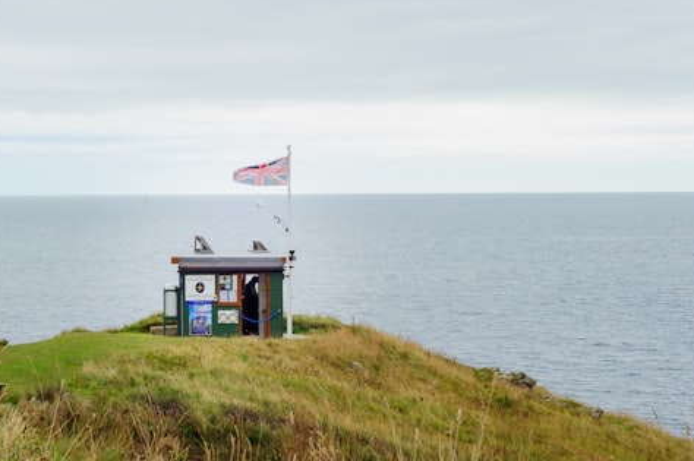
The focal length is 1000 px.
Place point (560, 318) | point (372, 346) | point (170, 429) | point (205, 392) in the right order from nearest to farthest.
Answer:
1. point (170, 429)
2. point (205, 392)
3. point (372, 346)
4. point (560, 318)

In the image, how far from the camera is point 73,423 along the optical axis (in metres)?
13.3

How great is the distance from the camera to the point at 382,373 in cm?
2754

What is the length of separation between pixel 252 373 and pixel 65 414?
28.1 feet

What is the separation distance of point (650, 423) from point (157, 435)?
71.6ft

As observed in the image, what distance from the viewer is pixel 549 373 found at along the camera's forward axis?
173 feet

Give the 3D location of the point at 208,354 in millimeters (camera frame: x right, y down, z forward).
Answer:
(-3226, 2893, 23163)

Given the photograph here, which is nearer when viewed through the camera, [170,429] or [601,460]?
[170,429]

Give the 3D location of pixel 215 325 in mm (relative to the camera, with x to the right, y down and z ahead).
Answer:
(-3983, 2886, 30175)

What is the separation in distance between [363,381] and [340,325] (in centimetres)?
870

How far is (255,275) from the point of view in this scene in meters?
30.9

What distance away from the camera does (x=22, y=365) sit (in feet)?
62.0

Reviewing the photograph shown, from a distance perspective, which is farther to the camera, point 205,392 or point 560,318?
point 560,318

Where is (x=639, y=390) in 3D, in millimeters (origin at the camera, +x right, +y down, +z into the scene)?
(13459, 7425, 49162)

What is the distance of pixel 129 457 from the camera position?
417 inches

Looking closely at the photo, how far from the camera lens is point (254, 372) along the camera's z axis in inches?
882

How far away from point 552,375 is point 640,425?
2218 centimetres

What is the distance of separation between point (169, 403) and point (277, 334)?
12.3m

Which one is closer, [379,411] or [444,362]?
[379,411]

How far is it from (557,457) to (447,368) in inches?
347

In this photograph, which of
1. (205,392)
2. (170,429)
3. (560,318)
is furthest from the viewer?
(560,318)

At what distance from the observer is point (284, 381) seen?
73.2 ft

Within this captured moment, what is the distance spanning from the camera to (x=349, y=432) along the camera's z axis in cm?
1824
